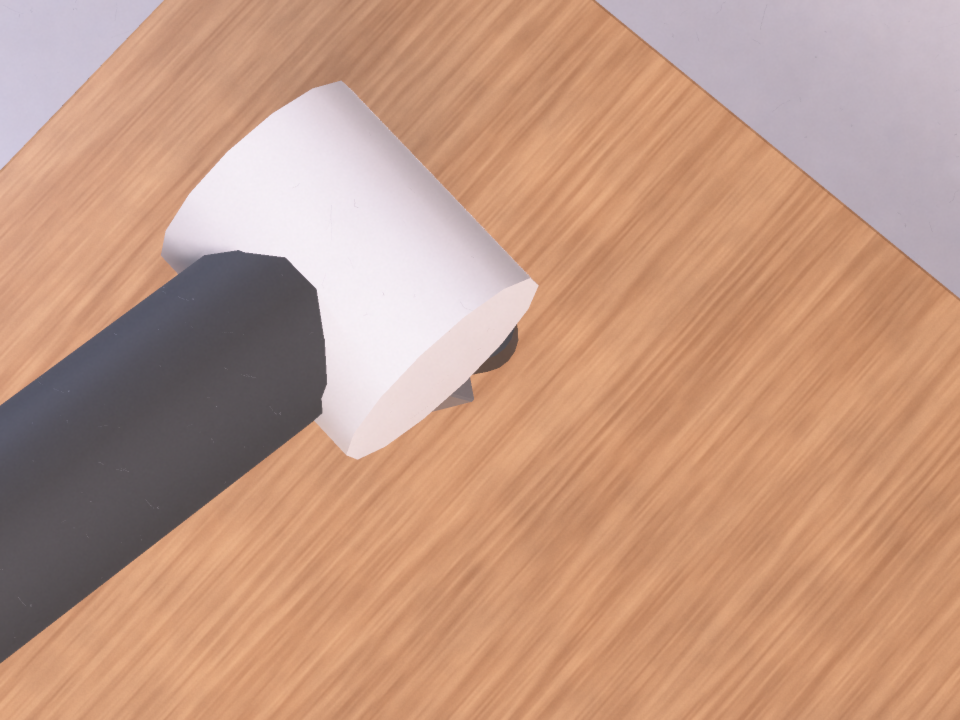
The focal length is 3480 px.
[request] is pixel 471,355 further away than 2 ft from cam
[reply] Yes.
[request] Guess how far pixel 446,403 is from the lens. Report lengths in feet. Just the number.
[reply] 5
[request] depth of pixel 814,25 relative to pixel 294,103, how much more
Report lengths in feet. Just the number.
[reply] 4
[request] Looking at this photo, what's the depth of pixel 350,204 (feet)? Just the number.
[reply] 4
